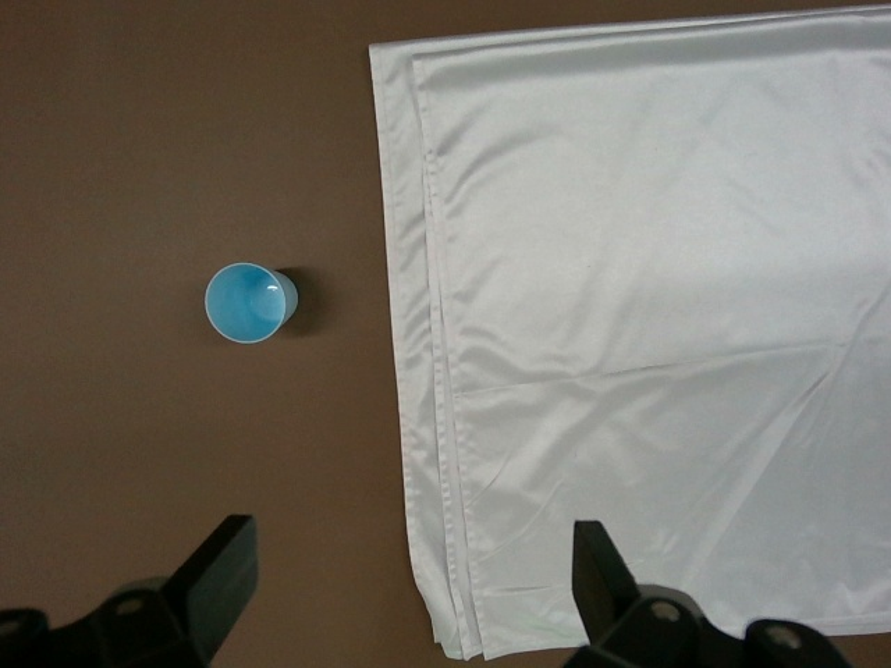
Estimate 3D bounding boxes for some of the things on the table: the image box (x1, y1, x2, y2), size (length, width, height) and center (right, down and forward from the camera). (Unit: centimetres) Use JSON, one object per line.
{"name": "blue plastic cup", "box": [205, 263, 298, 344], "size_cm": [8.2, 7.4, 7.1], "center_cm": [-19.1, -3.1, 55.6]}

